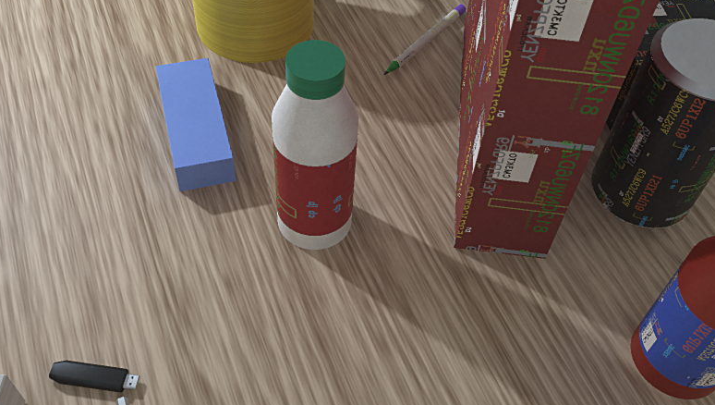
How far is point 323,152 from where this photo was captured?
40.1 cm

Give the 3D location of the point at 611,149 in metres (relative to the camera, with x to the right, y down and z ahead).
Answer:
(0.158, -0.033, 0.476)

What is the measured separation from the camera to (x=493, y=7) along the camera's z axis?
416 millimetres

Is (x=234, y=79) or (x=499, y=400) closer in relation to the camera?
(x=499, y=400)

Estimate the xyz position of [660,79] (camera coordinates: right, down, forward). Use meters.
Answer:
(0.164, -0.066, 0.415)

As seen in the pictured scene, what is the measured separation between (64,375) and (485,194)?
0.251 metres

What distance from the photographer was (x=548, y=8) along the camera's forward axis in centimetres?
33.0

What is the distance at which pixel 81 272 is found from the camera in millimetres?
455

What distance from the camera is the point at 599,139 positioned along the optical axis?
1.778 ft

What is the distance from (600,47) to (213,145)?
0.824 ft

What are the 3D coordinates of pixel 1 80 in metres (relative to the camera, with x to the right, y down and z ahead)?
(-0.257, -0.088, 0.549)

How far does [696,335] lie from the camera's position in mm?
380

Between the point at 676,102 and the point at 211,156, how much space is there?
275 millimetres

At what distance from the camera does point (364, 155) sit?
52.2 centimetres

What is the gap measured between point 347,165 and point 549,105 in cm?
11.3

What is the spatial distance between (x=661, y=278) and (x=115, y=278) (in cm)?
33.2

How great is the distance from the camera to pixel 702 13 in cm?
53.5

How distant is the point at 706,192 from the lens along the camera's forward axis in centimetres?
51.6

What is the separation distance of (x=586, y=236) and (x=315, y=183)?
0.608 ft

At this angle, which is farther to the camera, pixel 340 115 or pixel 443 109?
pixel 443 109

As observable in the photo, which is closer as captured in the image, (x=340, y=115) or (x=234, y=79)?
(x=340, y=115)
